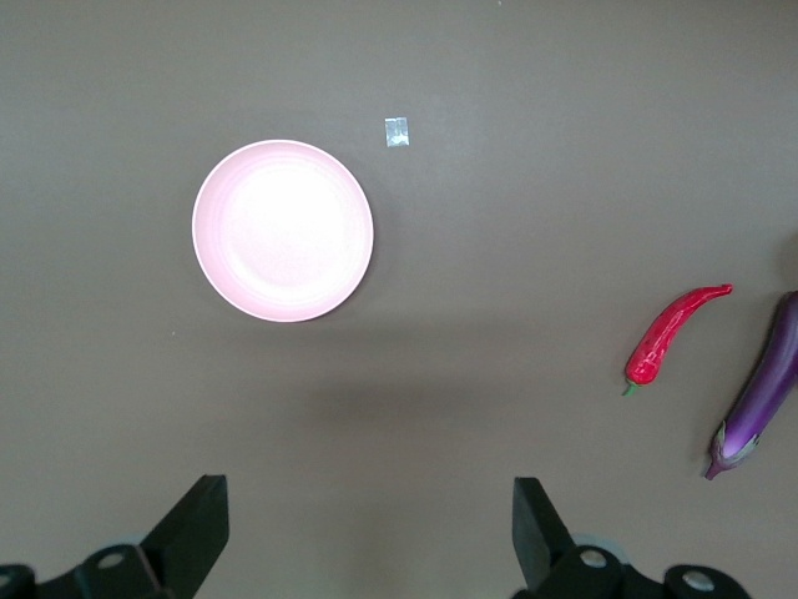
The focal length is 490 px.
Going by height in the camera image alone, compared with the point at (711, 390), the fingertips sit lower.
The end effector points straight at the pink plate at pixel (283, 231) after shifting 0.125 m to the left and 0.111 m up.
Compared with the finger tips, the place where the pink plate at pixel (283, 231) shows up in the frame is higher.
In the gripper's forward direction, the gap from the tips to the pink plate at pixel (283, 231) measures 0.391 m.
